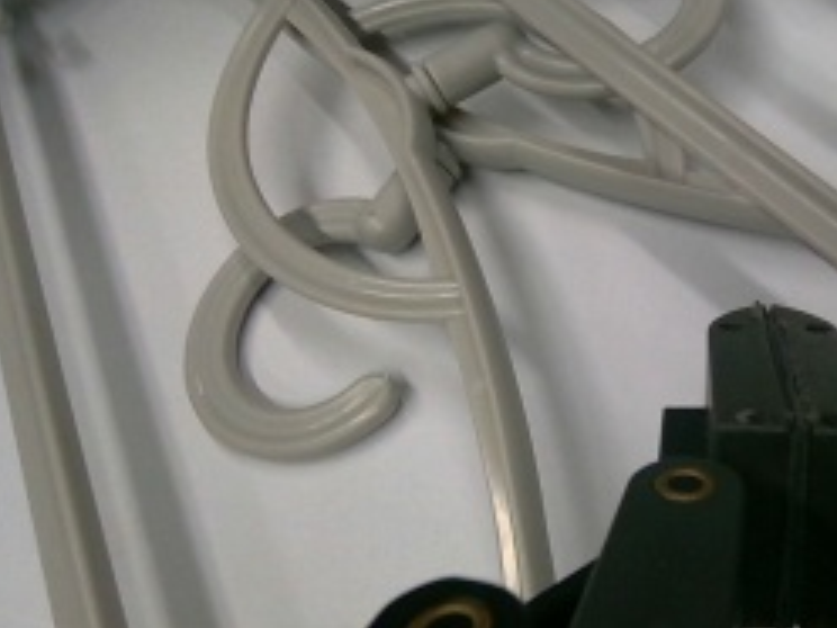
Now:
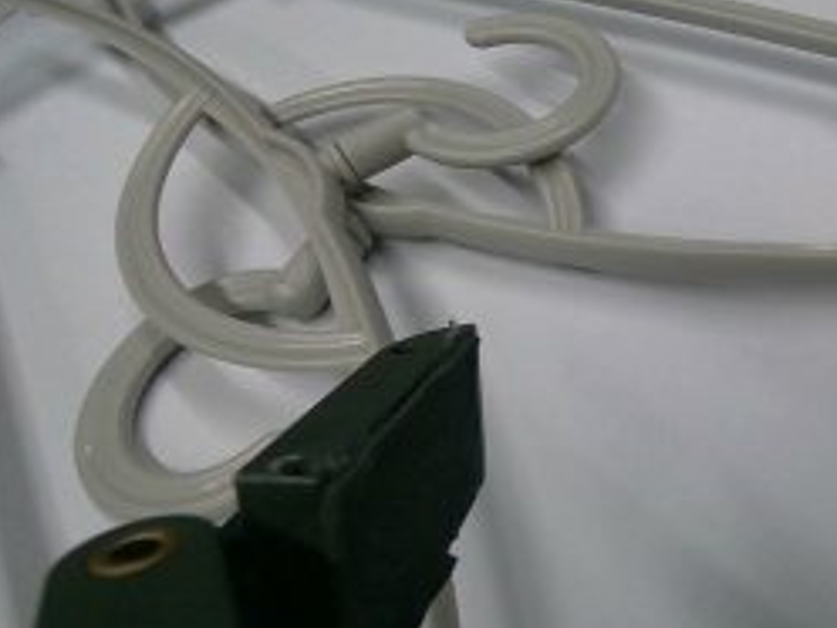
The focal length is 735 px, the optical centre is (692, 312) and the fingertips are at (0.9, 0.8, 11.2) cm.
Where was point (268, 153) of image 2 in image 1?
[353, 71]
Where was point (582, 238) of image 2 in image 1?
[684, 185]
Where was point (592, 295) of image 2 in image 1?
[688, 243]
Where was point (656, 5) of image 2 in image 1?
out of view
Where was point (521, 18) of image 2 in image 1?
out of view
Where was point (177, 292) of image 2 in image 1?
[270, 223]
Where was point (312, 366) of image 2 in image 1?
[408, 318]
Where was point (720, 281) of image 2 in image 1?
[831, 239]
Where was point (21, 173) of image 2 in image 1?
[109, 69]
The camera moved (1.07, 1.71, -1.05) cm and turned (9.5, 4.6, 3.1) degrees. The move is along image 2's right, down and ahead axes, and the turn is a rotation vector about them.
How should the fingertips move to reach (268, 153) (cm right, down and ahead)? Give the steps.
In image 1: (353, 71)
Lens distortion: small
With the camera's turn undone = (353, 71) rotated by (-9.5, -4.6, -3.1) degrees = (284, 213)
Parallax in y = 213 − 153 = 60 px
Pixels from centre = 213 − 312 = -99 px
Depth = (focal length × move down − pixels from centre × move ahead) ÷ parallax = (735 × 1.71 − (-99) × (-1.05)) ÷ 60 = (1256.85 − 103.95) ÷ 60 = 1152.9 ÷ 60 = 19.2 cm
Right of the camera = (x − centre x) × depth ÷ focal length = (268 − 692) × 19.2 ÷ 735 = -11.1 cm
Down from the camera = (y − centre y) × depth ÷ focal length = (153 − 312) × 19.2 ÷ 735 = -4.2 cm
From the fingertips = (right, down, depth) − fingertips = (-11.1, -4.2, 19.2) − (0.9, 0.8, 11.2) = (-12.0, -5.0, 8.0) cm
Would the fingertips close on that exact spot? no
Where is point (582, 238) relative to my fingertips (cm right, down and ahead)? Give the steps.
In image 1: (684, 185)
Lens distortion: small
With the camera's turn undone = (684, 185) rotated by (-9.5, -4.6, -3.1) degrees = (622, 310)
Parallax in y = 310 − 238 = 72 px
Pixels from centre = 310 − 312 = -2 px
Depth = (focal length × move down − pixels from centre × move ahead) ÷ parallax = (735 × 1.71 − (-2) × (-1.05)) ÷ 72 = (1256.85 − 2.1) ÷ 72 = 1254.75 ÷ 72 = 17.4 cm
Right of the camera = (x − centre x) × depth ÷ focal length = (582 − 692) × 17.4 ÷ 735 = -2.6 cm
Down from the camera = (y − centre y) × depth ÷ focal length = (238 − 312) × 17.4 ÷ 735 = -1.8 cm
From the fingertips = (right, down, depth) − fingertips = (-2.6, -1.8, 17.4) − (0.9, 0.8, 11.2) = (-3.5, -2.6, 6.2) cm
Would the fingertips close on that exact spot? no
